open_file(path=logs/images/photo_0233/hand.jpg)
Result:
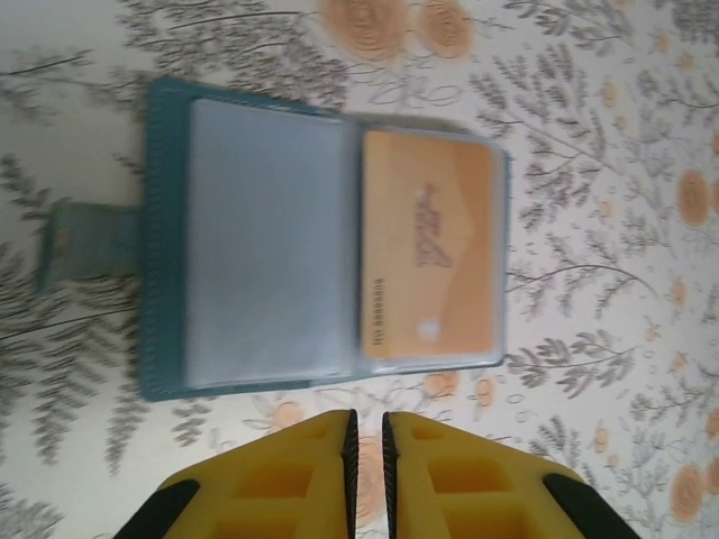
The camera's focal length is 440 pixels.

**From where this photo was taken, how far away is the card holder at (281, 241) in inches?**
approx. 6.0 inches

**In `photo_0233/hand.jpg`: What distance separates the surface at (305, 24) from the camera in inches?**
approx. 6.6 inches

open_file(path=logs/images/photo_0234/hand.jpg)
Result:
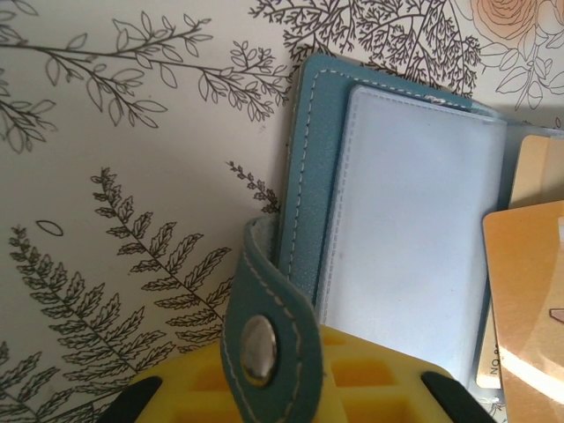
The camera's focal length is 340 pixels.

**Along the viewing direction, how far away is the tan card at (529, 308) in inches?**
approx. 4.3 inches

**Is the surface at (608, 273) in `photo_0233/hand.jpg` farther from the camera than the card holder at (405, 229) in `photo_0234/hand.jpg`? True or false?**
true

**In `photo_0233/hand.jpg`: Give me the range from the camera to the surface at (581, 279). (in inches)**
approx. 9.7 inches

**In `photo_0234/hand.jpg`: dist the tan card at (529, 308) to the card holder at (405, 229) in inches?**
approx. 2.1 inches

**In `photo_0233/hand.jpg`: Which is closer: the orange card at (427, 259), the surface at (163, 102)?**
the surface at (163, 102)

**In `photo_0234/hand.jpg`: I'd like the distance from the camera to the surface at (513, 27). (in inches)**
approx. 4.6 inches

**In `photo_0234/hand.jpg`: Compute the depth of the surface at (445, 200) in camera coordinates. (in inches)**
approx. 4.0 inches

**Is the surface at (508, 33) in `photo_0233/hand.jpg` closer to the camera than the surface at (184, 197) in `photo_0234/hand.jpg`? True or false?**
false

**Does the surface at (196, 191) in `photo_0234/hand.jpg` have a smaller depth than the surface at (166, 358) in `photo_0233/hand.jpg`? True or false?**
true

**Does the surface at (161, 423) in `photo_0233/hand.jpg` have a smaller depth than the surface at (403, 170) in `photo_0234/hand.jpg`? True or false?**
false

